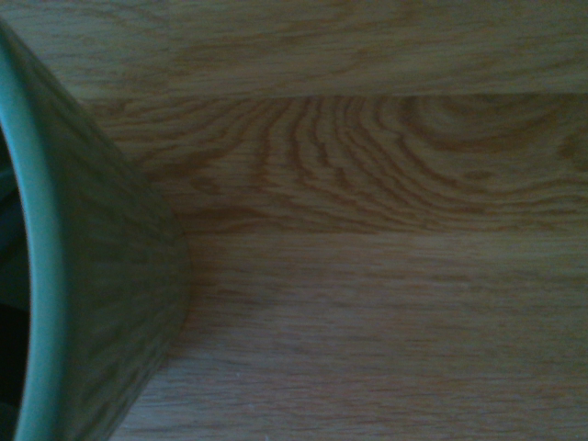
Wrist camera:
the spot at pixel (35,25) depth from viewpoint	20.8cm
sensor-to-spot at pixel (492,392) distance	20.3cm
depth to the spot at pixel (457,427)	20.3cm
camera-to-spot at pixel (97,107) distance	20.6cm
true distance the spot at pixel (492,392) to the spot at pixel (41,58)	20.5cm
the spot at pixel (477,271) camera range	20.4cm
